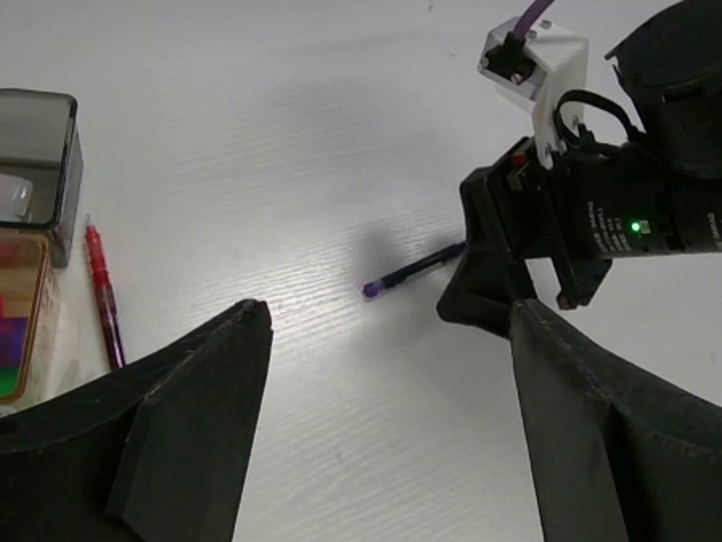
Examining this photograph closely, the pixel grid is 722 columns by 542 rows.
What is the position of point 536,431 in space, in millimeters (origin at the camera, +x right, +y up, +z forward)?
(36, -33, 126)

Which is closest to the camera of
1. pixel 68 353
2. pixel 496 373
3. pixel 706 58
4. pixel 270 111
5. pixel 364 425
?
pixel 706 58

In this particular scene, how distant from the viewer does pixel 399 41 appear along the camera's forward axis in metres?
0.506

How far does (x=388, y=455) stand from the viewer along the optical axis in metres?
0.379

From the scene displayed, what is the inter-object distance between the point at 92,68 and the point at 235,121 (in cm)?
9.8

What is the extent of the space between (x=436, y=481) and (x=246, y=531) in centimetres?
11.2

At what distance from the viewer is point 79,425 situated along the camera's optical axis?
0.079 meters

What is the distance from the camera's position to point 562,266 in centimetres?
32.7

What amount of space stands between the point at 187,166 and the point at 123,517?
358 millimetres

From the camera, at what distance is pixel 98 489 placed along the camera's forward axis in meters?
0.076

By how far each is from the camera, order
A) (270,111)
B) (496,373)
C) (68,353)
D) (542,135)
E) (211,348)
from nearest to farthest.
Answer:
(211,348) < (542,135) < (68,353) < (496,373) < (270,111)

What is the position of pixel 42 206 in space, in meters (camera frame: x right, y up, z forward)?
(-0.184, 0.038, 0.377)

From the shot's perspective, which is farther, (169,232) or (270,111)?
(270,111)

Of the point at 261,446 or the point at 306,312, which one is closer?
the point at 261,446

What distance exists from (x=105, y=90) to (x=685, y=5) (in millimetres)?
350

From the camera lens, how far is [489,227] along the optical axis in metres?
0.322

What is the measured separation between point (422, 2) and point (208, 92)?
0.693ft

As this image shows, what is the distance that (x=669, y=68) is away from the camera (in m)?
0.227

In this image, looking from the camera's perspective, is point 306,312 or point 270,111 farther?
point 270,111

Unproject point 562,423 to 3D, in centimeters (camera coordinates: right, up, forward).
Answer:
(3.3, -2.5, 10.2)

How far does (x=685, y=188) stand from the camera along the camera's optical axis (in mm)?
271

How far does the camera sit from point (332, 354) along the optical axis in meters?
0.394

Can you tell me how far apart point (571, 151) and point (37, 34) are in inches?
13.87
